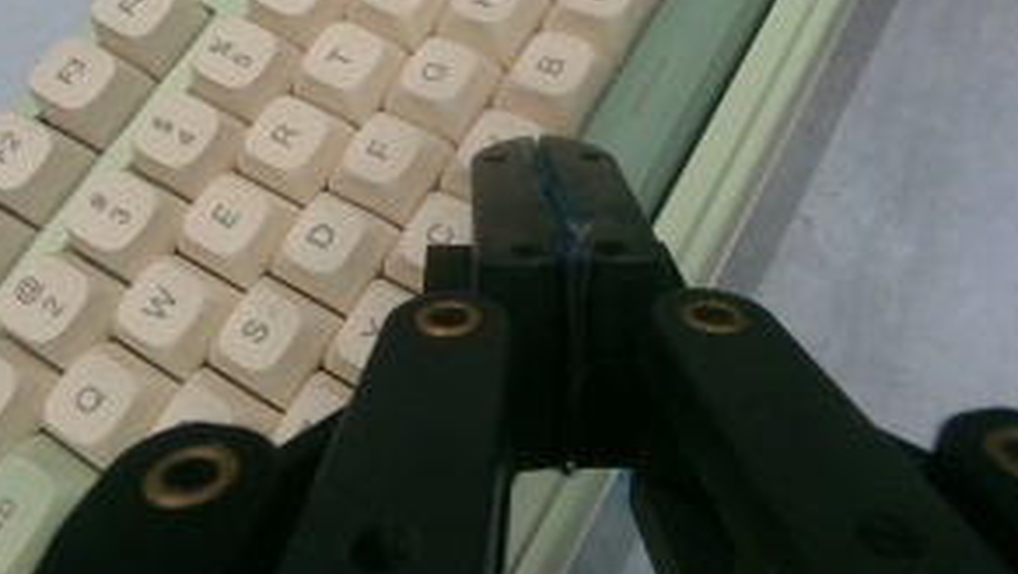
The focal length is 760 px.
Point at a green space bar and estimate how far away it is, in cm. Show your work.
Position in the image: (673, 78)
Opposite edges: (659, 9), (742, 55)
Apparent span = √((742 - 659)² + (55 - 9)²) = 95 px
Physical span ≈ 1.7 cm
Distance = focal length · physical span / apparent span = 760 · 1.7 / 95 = 13.6 cm
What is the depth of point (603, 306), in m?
0.08
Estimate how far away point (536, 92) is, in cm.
13.5
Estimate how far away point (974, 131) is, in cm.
14.8
